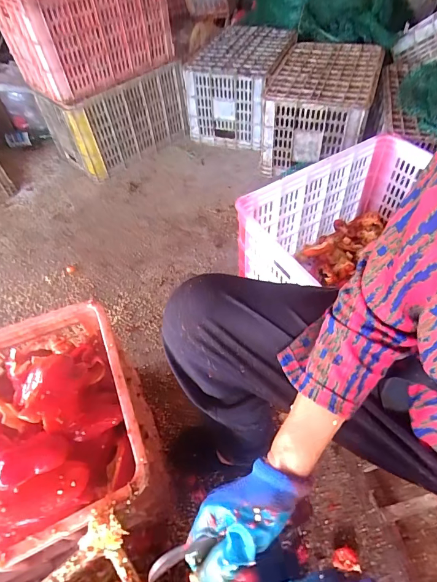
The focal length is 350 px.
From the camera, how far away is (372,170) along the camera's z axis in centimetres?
101.7

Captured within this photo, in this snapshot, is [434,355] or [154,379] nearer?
[434,355]

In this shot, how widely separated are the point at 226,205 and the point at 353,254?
477 millimetres

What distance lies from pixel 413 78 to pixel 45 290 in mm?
1336

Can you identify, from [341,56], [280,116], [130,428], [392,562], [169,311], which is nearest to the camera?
[169,311]

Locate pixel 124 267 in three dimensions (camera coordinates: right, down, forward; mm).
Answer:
(-297, -76, 1121)

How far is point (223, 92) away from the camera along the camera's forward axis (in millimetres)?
1440

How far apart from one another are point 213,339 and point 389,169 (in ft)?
2.813

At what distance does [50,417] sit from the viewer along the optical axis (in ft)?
1.605

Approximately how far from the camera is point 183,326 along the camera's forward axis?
428mm

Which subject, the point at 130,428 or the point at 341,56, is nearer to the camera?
the point at 130,428

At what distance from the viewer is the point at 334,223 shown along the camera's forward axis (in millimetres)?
1100

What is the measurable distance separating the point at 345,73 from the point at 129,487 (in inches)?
57.21

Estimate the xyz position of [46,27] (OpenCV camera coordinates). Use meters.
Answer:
(-0.474, -0.728, 0.977)

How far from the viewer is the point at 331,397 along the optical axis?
355 mm

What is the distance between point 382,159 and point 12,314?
3.749 ft

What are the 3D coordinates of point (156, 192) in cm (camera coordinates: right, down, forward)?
(-24.3, -38.9, 139.5)

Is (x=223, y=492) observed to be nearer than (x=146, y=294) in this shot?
Yes

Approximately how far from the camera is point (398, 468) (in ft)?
1.274

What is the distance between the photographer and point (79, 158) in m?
1.385

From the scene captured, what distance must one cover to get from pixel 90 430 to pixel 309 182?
746 millimetres

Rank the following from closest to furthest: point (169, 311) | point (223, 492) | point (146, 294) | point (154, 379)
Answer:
point (223, 492) → point (169, 311) → point (154, 379) → point (146, 294)

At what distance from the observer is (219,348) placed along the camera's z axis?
1.388 ft
